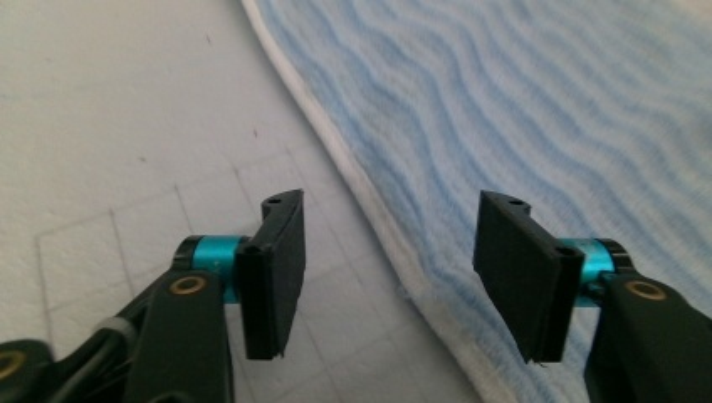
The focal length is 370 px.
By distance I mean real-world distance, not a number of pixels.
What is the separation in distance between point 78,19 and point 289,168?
11.9cm

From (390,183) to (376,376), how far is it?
65 millimetres

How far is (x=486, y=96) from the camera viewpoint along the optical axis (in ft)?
0.547

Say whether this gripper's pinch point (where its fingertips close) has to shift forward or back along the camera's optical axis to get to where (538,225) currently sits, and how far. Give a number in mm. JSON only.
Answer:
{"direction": "back", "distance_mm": 33}

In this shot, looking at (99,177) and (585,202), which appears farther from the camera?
(585,202)

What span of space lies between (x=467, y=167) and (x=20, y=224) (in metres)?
0.150

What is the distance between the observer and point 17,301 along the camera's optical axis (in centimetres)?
9.8

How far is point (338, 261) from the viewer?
116mm

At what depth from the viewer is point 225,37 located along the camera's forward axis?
0.162 meters

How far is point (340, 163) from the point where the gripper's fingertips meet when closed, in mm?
35

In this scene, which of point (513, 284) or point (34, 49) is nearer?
point (513, 284)

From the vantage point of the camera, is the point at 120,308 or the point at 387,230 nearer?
the point at 120,308

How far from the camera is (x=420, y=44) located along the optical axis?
180mm

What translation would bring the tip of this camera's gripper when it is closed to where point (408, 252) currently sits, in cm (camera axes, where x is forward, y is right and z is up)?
(0.8, 0.8, -1.0)

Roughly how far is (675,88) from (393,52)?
0.152 metres

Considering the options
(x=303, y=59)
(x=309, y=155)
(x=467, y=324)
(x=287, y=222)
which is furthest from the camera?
(x=303, y=59)

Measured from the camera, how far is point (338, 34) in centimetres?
17.5

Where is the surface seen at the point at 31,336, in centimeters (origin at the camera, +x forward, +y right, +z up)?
(9.4, -8.4, -3.5)

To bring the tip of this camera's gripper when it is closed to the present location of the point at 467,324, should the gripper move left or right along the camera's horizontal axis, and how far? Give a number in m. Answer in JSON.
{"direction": "right", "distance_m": 0.025}

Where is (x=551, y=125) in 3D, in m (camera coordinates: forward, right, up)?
(0.163, 0.088, 0.034)

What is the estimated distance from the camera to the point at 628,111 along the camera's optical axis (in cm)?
17.4

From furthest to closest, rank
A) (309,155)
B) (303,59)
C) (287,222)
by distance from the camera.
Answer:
(303,59) → (309,155) → (287,222)

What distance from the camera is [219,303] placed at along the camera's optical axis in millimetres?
61

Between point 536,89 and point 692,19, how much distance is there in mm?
156

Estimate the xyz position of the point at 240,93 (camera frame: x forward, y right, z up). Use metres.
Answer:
(0.147, -0.047, 0.044)

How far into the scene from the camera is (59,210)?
0.367 feet

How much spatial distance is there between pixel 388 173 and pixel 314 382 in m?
0.074
